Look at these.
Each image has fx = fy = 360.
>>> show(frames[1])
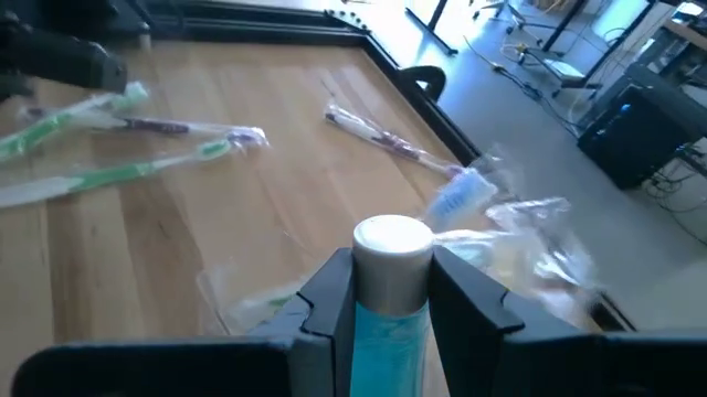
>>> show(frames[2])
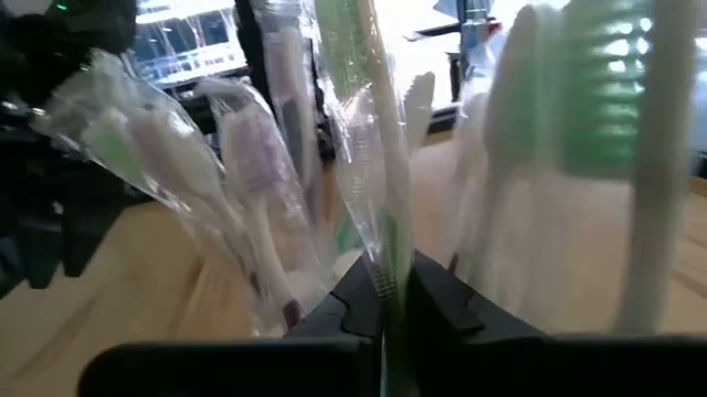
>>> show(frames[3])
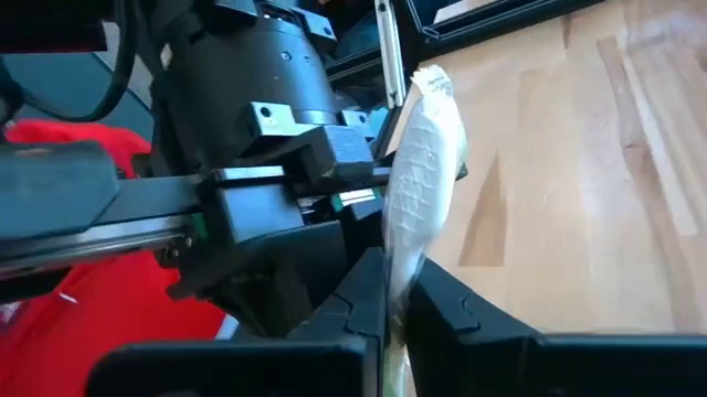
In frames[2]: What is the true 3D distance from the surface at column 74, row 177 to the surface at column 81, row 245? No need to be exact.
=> It comes to 54 mm.
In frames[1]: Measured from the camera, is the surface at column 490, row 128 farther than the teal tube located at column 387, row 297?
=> Yes.
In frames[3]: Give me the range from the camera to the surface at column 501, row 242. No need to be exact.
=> Roughly 236 mm.
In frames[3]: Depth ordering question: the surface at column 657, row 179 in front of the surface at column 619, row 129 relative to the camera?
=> Yes.
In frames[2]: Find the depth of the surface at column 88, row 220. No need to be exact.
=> Close to 283 mm.
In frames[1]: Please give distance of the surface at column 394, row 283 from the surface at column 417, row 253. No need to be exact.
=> My estimate is 10 mm.
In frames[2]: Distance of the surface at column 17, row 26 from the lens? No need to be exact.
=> The depth is 292 mm.
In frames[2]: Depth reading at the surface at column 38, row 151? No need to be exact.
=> Somewhere near 276 mm.
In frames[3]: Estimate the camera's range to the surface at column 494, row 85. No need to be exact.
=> Around 356 mm.
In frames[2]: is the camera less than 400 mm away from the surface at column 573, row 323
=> Yes.
